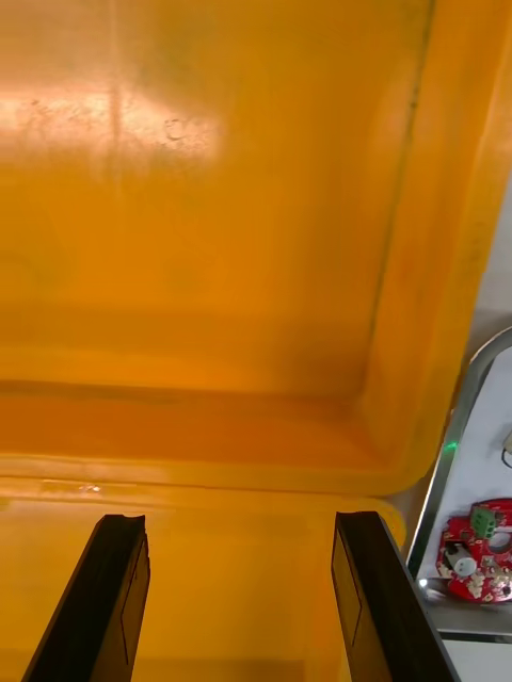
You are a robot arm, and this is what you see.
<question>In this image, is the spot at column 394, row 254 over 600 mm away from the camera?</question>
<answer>Nope.</answer>
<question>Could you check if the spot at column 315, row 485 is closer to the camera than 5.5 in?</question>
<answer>Nope.</answer>
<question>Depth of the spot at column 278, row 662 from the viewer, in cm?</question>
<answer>Roughly 36.5 cm.</answer>
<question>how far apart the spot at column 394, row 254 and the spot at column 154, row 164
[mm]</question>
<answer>Straight line: 140 mm.</answer>
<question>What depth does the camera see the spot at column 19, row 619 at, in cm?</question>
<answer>34.4 cm from the camera.</answer>
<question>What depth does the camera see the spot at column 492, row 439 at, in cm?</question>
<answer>It's 28.4 cm away.</answer>
